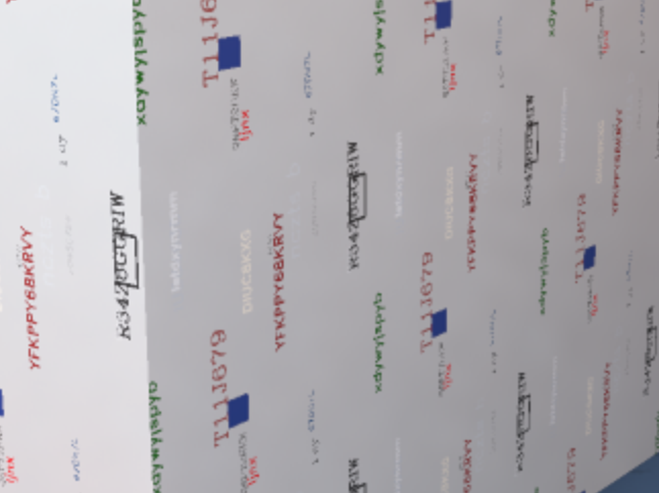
the spot at 543,194 depth - 381 mm.
camera range gap the spot at 541,98 over the spot at 31,172 - 84 mm.
camera-to-spot at 52,39 distance - 279 mm.
the spot at 137,82 depth (from camera) - 269 mm.
distance between the spot at 451,233 and the spot at 31,172 - 101 mm.
